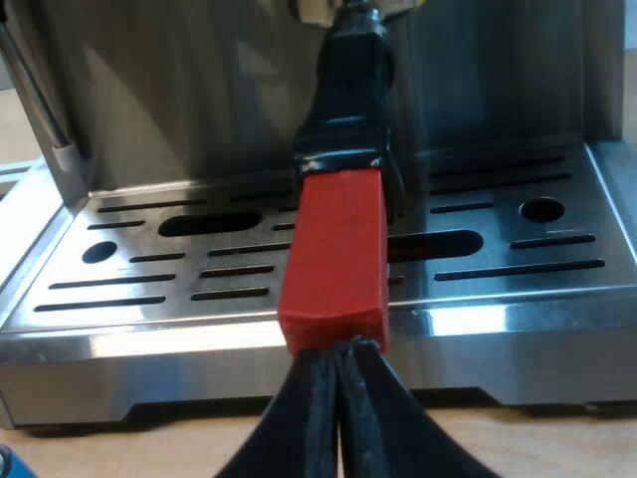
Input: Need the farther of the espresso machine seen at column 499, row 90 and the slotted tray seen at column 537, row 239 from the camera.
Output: the espresso machine
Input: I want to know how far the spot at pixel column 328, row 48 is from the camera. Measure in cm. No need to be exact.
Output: 20 centimetres
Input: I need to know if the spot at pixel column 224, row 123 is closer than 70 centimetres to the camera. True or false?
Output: true
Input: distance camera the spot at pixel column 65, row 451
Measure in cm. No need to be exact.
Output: 30 centimetres
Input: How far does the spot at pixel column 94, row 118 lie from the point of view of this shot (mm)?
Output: 339 millimetres
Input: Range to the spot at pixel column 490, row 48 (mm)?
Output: 297 millimetres
